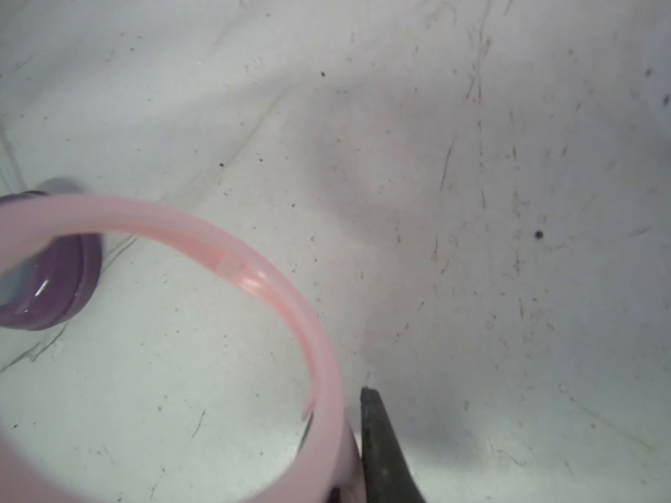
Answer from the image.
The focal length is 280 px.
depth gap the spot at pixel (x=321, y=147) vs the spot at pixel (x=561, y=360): 2.8 cm
